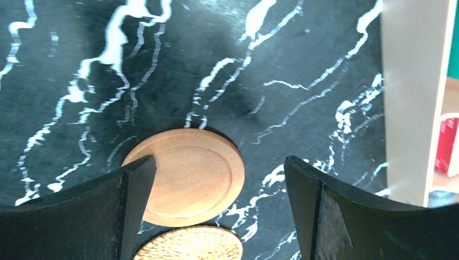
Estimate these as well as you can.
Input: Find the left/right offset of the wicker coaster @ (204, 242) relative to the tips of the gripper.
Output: left: 0.016m
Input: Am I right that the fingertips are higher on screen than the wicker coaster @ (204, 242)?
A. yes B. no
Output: A
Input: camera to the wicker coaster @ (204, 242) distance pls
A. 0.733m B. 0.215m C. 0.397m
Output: B
